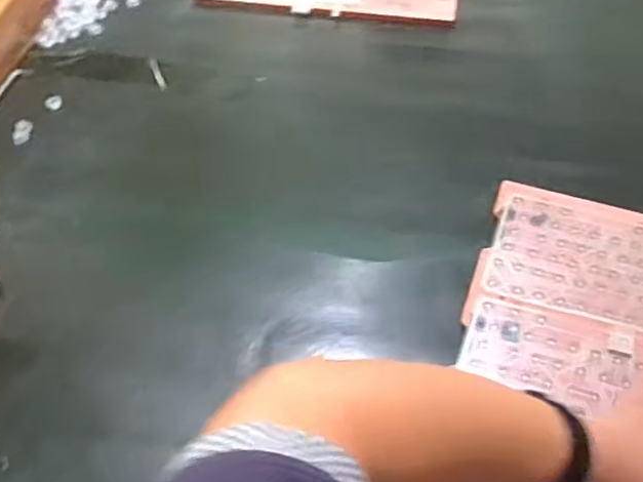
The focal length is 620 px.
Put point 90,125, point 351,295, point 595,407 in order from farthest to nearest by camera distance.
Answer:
point 90,125, point 351,295, point 595,407

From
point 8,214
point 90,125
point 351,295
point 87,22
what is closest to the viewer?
point 351,295

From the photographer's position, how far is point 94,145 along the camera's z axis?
68.2 cm

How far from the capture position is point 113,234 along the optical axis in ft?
2.012

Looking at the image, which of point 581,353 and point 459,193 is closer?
point 581,353

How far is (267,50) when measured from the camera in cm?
73.4

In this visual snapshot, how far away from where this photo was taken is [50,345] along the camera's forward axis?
0.548 metres

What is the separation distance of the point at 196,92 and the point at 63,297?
262 mm

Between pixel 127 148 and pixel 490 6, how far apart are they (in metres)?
0.436

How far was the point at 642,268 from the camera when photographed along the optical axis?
508mm

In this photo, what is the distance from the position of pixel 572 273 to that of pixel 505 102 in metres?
0.219

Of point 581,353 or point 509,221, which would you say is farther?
point 509,221

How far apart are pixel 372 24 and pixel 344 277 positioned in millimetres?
343

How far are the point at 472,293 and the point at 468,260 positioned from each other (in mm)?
34

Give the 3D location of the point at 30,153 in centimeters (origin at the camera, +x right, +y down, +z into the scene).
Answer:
(-27.5, -8.1, 68.1)

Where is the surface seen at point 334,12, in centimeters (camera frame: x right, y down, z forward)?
(2.4, -26.4, 76.1)

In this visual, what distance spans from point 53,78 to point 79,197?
6.67 inches

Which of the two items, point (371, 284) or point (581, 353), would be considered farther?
point (371, 284)

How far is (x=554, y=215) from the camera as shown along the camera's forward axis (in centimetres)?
55.9

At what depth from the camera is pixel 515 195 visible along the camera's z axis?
576mm

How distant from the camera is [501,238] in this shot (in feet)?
1.790

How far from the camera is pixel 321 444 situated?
24.5 cm

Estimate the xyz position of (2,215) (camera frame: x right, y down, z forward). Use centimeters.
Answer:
(-27.9, -1.8, 62.8)
